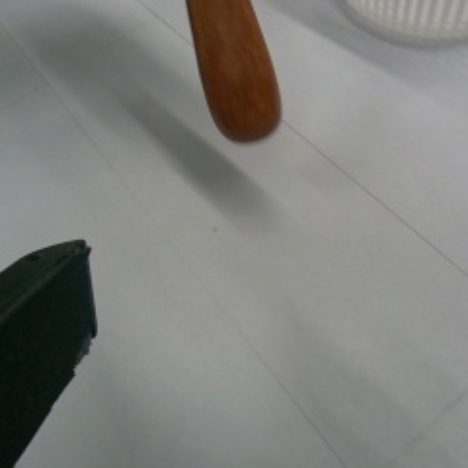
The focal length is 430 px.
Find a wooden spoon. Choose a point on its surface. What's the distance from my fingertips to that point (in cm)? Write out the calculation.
Where the fingertips would meet: at (296, 258), depth ≈ 11.2 cm
Wooden spoon: at (238, 78), depth ≈ 16.2 cm
Forward = object depth - fingertip depth = 16.2 - 11.2 = 5.0 cm
Right of the fingertips ≈ -1.8 cm
Down from the fingertips ≈ -6.6 cm
Distance = √(forward² + right² + down²) = √(5.0² + (-1.8)² + (-6.6)²) = 8.5 cm
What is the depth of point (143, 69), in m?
0.283
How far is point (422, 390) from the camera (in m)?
0.167
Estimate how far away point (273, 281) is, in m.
0.198
